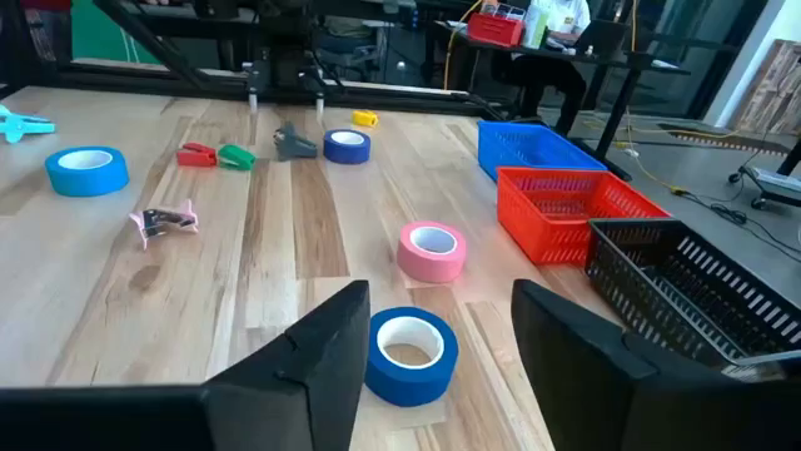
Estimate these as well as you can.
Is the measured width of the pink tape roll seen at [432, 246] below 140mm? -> Yes
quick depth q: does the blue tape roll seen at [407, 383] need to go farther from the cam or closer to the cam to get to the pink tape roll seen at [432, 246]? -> Farther
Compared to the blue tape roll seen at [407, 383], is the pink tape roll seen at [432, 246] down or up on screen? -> Up
